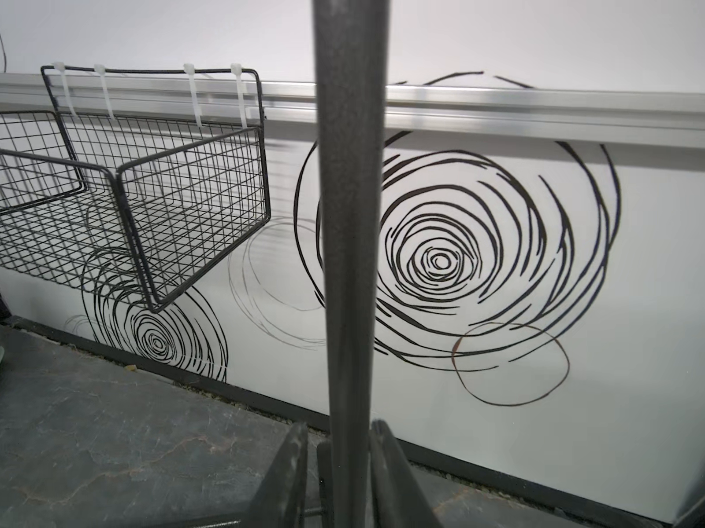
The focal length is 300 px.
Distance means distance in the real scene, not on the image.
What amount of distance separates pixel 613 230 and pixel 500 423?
249mm

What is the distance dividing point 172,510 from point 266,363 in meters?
0.191

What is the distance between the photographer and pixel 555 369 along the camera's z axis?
13.59 inches

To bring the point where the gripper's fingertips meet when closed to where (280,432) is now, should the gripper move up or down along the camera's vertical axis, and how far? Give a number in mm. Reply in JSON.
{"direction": "down", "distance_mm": 169}

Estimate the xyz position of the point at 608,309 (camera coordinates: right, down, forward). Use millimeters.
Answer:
(250, 42, 303)

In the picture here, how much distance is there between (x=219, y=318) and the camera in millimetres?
460

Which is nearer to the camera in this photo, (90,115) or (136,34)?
(136,34)

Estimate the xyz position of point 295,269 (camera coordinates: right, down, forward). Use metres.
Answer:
(-0.076, 0.007, 0.385)

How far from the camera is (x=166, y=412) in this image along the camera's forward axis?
42.5 cm

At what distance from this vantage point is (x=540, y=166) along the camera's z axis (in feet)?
0.857

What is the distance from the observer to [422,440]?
424 millimetres

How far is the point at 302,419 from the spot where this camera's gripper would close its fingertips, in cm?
40.1

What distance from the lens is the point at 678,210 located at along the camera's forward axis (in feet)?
0.820

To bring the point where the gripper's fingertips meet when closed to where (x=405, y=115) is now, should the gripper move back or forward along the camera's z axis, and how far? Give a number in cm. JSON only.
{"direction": "forward", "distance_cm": 14.5}

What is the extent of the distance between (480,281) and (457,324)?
0.060 m

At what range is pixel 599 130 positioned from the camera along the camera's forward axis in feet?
0.711

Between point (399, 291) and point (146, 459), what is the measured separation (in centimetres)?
38.4

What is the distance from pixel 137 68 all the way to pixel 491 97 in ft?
1.147

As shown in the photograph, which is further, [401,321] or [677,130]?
[401,321]

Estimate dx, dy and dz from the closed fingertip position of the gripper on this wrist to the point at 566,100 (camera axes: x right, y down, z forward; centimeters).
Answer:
(15.3, -15.7, 11.9)

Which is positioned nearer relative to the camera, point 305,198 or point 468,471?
point 305,198

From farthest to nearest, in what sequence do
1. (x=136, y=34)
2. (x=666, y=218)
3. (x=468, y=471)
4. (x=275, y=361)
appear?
(x=275, y=361)
(x=468, y=471)
(x=136, y=34)
(x=666, y=218)

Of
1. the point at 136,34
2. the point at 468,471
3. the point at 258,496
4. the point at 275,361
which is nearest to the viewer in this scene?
the point at 258,496

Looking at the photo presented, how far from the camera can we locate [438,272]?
336mm

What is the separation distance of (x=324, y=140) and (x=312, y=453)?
42.9 cm

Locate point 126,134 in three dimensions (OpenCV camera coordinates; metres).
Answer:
(-0.254, -0.136, 0.317)

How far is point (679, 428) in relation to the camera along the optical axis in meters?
0.326
